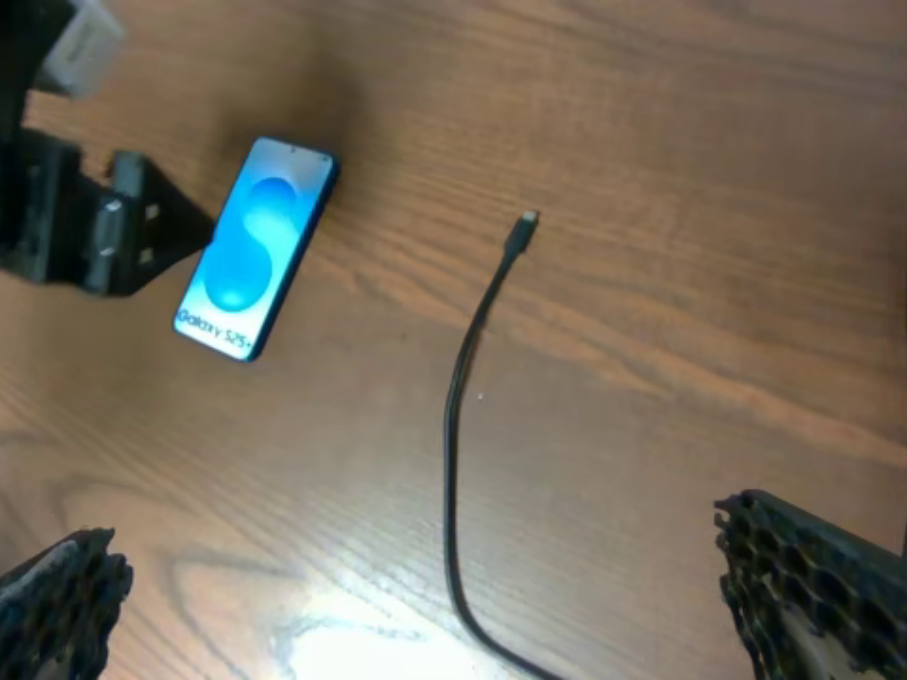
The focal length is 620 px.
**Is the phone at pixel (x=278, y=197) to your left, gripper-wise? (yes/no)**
Yes

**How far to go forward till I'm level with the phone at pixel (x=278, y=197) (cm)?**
35.8 cm

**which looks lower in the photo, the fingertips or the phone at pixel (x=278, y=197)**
The fingertips

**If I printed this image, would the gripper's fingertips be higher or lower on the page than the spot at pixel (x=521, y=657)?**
Higher

